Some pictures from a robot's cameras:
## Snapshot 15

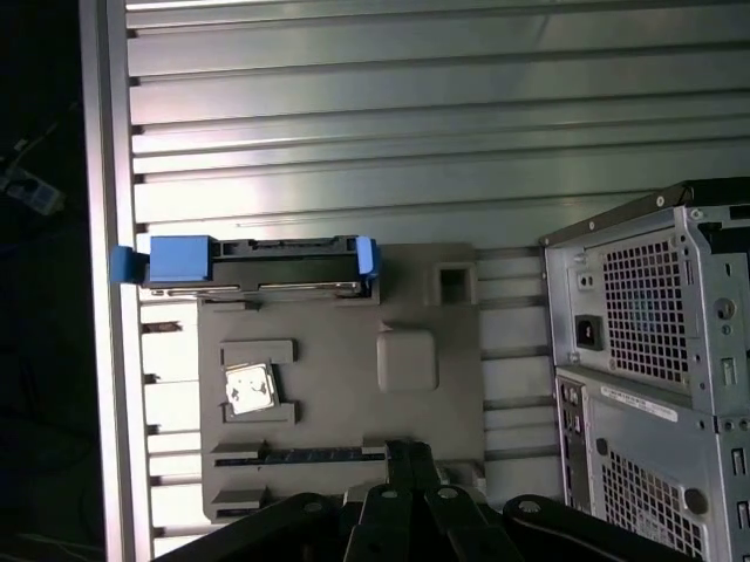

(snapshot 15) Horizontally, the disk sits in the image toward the left.
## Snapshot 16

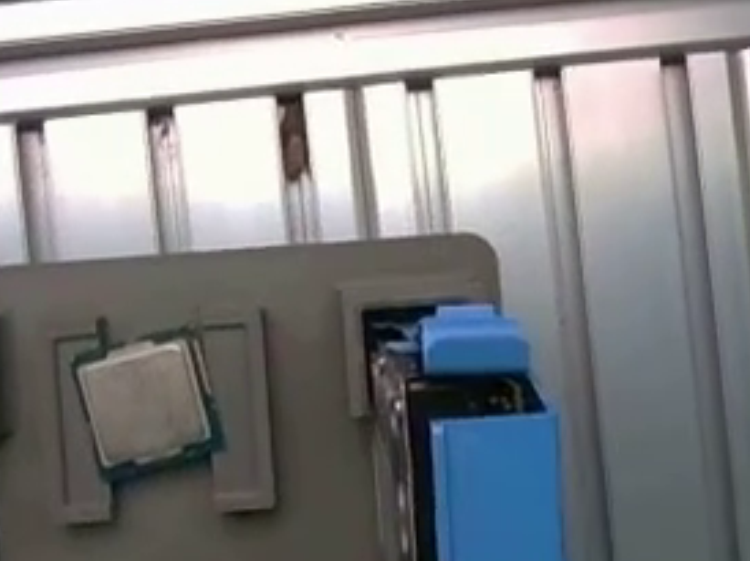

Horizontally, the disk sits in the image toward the right.
